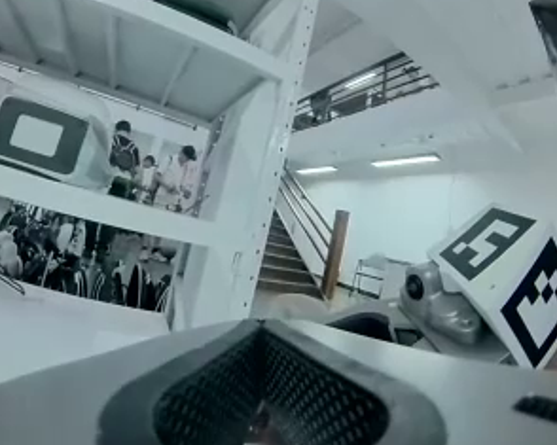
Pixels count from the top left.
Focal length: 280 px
farther from viewpoint point [116, 277] vs point [413, 133] = Point [413, 133].
measured depth of point [158, 106] = 1.02 m.
Euclidean distance point [480, 260] to point [362, 110] = 4.11 m.
d(point [413, 133], point [16, 296]) = 4.39 m.
farther object (point [362, 110] | point [468, 254]) = Point [362, 110].
point [16, 296] depth (from camera) = 0.71 m.
estimated depth of point [480, 260] = 0.15 m.
spatial distance point [116, 277] to point [158, 106] = 0.79 m.
